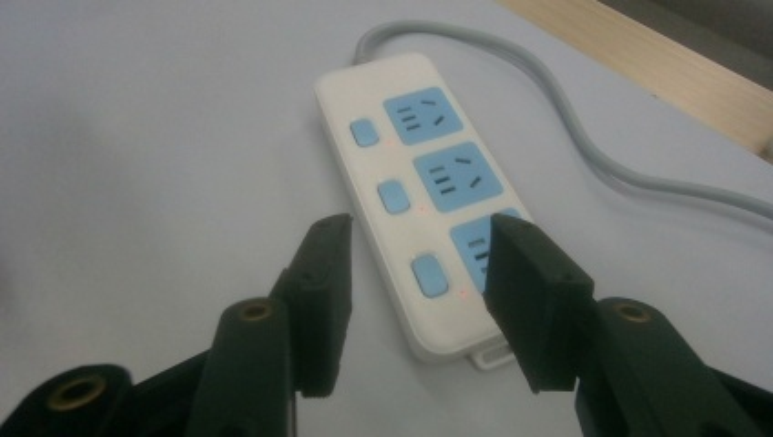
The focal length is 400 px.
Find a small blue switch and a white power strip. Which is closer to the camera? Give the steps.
Small blue switch: at (427, 270), depth ~ 16.9 cm
White power strip: at (427, 186), depth ~ 18.9 cm
Compare the depths: 16.9 < 18.9
Answer: small blue switch
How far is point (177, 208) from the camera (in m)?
0.217
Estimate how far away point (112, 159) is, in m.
0.232
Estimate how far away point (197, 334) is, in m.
0.184
